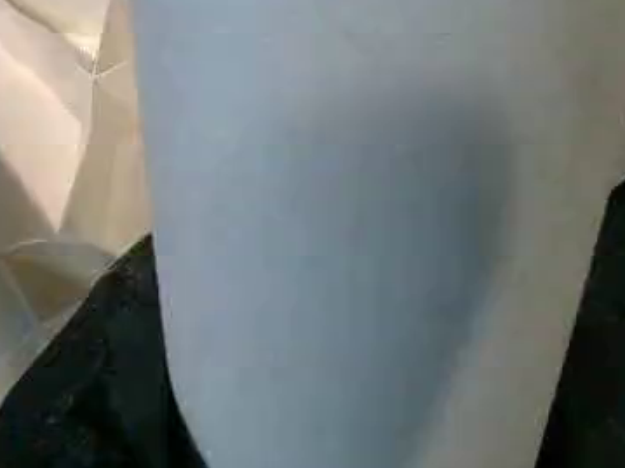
Q: Looking at this photo, what's the depth of the point @ x=387, y=131 (cm)? Round it.
A: 5 cm
Q: what's the real distance the point @ x=387, y=131 to the spot at pixel x=100, y=359
Answer in cm. Round it.
A: 4 cm
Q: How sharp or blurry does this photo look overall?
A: Soft and blurry
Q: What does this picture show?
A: A close-up of a smooth, pale grey-white surface that narrows toward the bottom, with black areas on either side and a creased beige material at the upper left.
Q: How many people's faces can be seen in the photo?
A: There are no faces in the photo.
